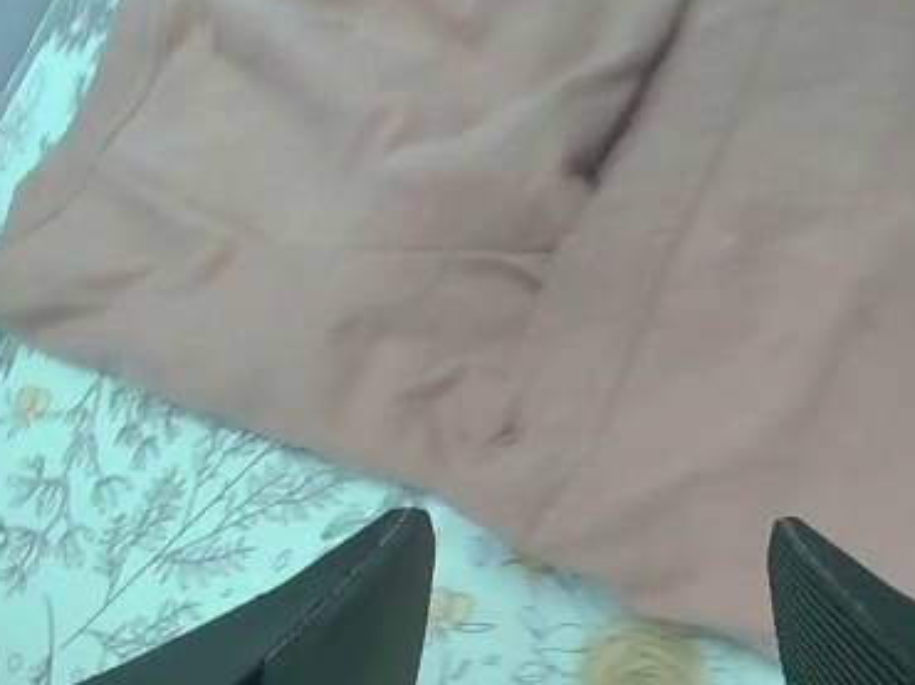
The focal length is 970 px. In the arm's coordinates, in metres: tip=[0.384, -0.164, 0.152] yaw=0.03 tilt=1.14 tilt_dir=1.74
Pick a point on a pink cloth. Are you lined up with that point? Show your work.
Pink cloth: pixel (646, 223)
Spot straight below the gripper: (735, 593)
Offset right in the image ≈ -0.026 m
Offset up in the image ≈ 0.117 m
Image right, in the arm's axes = (cos(yaw), sin(yaw)) = (cos(0.03), sin(0.03)) = (1.000, 0.030)
Image up, in the arm's axes = (-sin(yaw), cos(yaw)) = (-0.030, 1.000)
Move = offset right · image right + offset up · image up = -0.026 · (1.000, 0.030) + 0.117 · (-0.030, 1.000) = (-0.030, 0.116) m
New position = tip + move = (0.384, -0.164) + (-0.030, 0.116) = (0.354, -0.048) m
Length of the move = √((-0.030)² + 0.116²) = 0.120 m
Lined up (within 0.02 m)? 0.120 ≥ 0.02, so no
